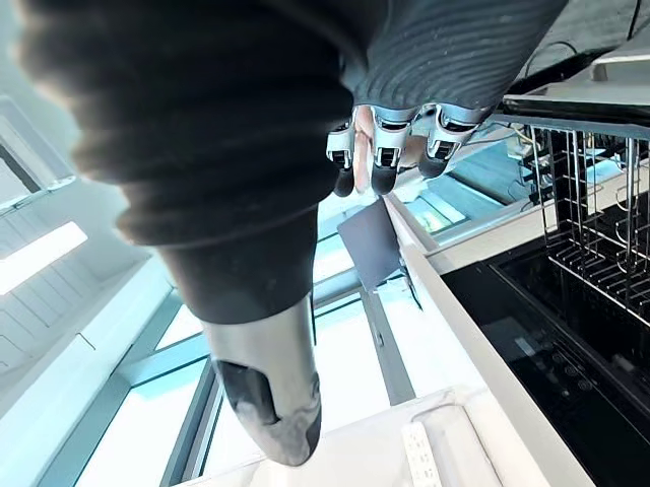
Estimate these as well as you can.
From where this photo was taken, how far away is pixel (483,342)?
approximately 20.3 inches
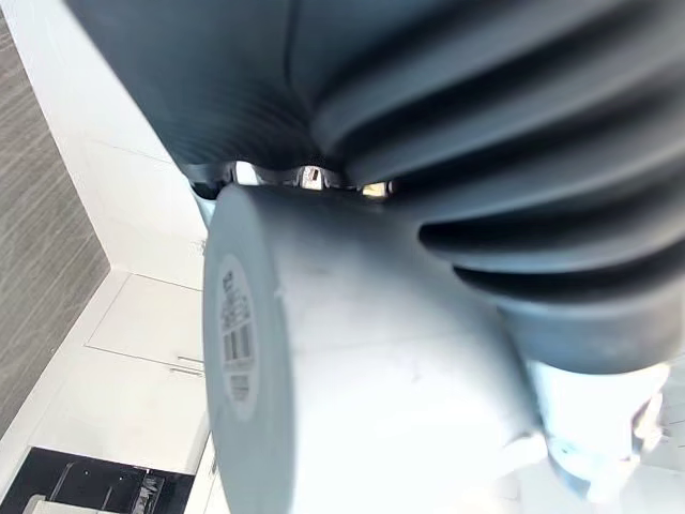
From where this photo was taken, how far away is pixel (429,243)?
approximately 2.7 inches
